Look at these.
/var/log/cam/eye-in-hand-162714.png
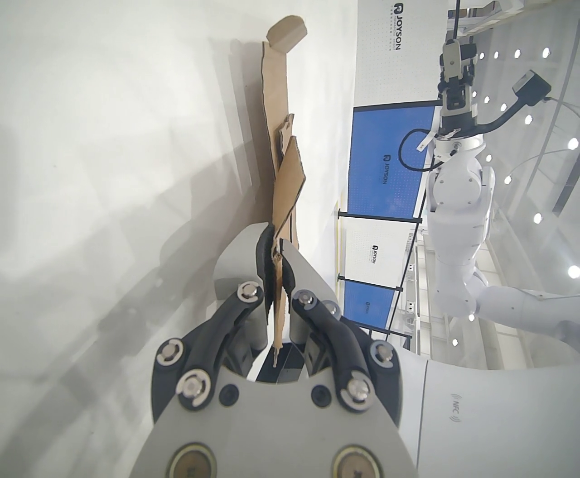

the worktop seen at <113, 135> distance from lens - 73 millimetres.
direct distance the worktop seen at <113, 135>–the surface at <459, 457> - 452 millimetres.
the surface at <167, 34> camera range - 83 millimetres.
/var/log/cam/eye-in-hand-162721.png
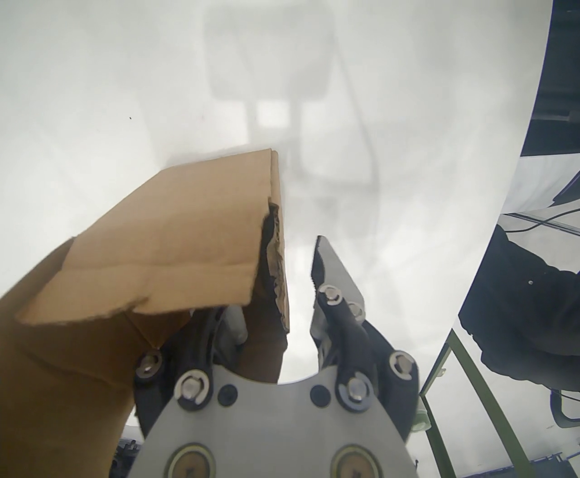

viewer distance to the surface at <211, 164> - 131 millimetres.
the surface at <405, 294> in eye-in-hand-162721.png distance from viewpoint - 214 millimetres.
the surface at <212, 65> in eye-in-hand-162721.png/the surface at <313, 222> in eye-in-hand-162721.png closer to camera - The surface at <212, 65> in eye-in-hand-162721.png.
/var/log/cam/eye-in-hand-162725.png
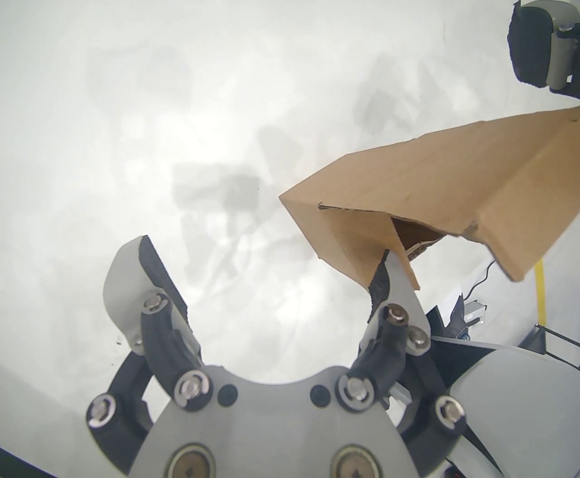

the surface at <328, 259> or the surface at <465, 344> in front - The surface at <328, 259>.
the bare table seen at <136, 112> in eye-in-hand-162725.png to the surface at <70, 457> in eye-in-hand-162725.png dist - 365 millimetres.
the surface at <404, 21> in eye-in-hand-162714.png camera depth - 1827 millimetres.
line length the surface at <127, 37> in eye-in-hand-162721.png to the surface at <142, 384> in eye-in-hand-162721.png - 164 millimetres.
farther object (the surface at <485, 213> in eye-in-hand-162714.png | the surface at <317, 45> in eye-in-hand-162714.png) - The surface at <485, 213> in eye-in-hand-162714.png.
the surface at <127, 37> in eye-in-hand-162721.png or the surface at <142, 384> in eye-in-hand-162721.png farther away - The surface at <127, 37> in eye-in-hand-162721.png.
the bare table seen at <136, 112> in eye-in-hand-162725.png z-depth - 152 millimetres.
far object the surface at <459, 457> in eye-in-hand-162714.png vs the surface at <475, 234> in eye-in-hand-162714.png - The surface at <475, 234> in eye-in-hand-162714.png.
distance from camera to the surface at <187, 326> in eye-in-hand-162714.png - 125 millimetres.
